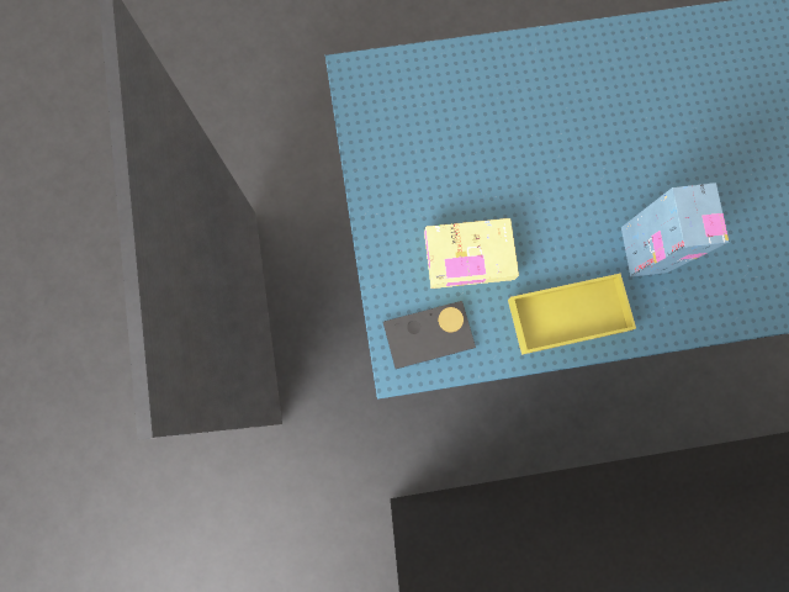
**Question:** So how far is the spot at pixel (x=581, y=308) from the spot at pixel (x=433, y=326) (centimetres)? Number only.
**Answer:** 27

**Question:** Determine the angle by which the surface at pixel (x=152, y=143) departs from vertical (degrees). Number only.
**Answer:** 0

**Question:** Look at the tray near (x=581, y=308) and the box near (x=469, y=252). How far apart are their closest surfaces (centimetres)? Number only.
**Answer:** 3

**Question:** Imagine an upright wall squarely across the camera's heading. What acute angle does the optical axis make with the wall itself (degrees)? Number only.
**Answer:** 10

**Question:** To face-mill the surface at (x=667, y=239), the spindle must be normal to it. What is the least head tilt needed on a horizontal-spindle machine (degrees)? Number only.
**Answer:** 0

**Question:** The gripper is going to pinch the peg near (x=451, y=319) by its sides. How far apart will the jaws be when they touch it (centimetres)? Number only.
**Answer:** 4

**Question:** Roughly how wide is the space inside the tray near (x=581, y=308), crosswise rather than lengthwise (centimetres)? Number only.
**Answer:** 9

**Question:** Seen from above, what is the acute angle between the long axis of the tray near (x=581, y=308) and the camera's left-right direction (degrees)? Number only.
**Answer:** 12

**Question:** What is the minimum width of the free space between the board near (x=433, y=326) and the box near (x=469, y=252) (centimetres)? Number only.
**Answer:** 3

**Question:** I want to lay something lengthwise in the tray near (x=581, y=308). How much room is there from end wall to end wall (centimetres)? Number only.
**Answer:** 19

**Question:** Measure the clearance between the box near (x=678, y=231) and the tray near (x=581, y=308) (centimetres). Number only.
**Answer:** 3

